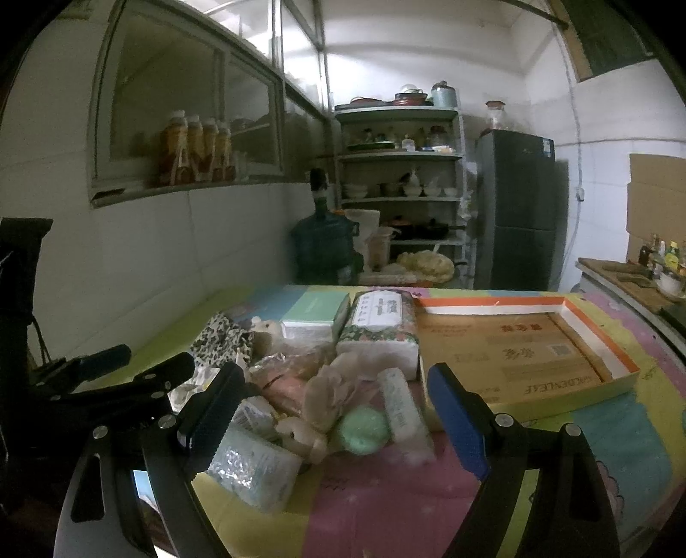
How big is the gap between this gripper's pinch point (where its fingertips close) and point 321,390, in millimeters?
73

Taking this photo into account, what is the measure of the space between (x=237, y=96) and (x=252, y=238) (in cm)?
58.8

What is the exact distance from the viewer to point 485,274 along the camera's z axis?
1.88 meters

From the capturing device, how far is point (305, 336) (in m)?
0.29

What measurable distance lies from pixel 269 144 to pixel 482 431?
131.3 centimetres

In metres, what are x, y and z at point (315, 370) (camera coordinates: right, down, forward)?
(-0.023, 0.079, 0.263)

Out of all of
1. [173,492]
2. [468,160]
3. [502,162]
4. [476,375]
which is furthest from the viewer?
[468,160]

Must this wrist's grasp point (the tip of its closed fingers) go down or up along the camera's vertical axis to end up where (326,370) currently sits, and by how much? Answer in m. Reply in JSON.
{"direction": "down", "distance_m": 0.025}

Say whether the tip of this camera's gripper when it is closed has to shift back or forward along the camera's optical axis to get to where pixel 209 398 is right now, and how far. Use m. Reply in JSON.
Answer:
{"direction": "back", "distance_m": 0.047}

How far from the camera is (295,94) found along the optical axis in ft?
4.15

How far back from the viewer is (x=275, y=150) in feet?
3.73

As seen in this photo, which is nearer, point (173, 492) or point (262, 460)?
point (173, 492)

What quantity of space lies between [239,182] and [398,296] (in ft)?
2.02

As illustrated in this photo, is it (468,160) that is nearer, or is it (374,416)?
(374,416)

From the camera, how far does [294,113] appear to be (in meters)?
1.37

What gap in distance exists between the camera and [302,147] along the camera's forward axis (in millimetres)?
1513

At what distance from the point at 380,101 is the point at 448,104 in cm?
53.1

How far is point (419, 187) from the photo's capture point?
1.82 m

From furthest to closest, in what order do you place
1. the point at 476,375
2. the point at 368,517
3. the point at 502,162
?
the point at 502,162 > the point at 476,375 > the point at 368,517

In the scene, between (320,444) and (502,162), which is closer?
(320,444)

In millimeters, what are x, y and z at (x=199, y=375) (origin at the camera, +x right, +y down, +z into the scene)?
(-170, 100, 281)

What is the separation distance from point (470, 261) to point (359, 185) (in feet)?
3.83

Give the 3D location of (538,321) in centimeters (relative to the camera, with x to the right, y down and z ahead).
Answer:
(32.8, 4.6, 34.0)

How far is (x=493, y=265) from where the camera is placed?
5.673 feet

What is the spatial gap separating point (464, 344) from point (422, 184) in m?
1.99

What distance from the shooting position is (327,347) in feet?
0.90

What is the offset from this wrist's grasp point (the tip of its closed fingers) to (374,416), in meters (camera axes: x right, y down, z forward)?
(0.027, 0.055, 0.053)
